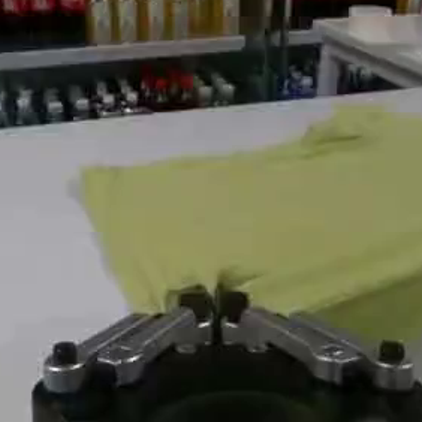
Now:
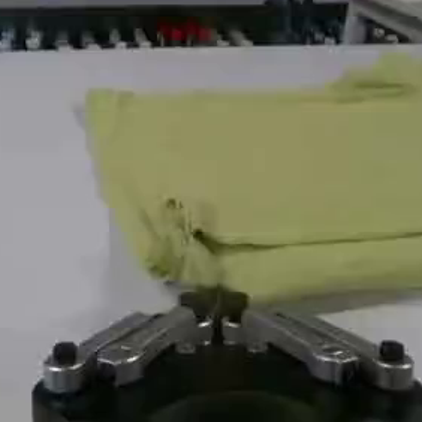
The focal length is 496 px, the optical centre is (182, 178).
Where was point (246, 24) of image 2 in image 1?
[226, 69]
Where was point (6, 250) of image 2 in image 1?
[32, 334]
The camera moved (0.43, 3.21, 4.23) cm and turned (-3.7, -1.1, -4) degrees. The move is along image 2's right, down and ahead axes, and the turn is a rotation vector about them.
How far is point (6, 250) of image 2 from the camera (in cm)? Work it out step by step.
Match in image 1: (32, 334)
Lens distortion: small
Without the rotation = (32, 334) rotated by (3.7, 1.1, 4) degrees = (36, 289)
Parallax in y = 289 - 250 = 39 px
Pixels from centre = 289 - 178 = 111 px
Depth = (focal length * move down - pixels from centre * move ahead) / parallax = (496 * 3.21 - 111 * 4.23) / 39 = (1592.16 - 469.53) / 39 = 1122.63 / 39 = 28.8 cm
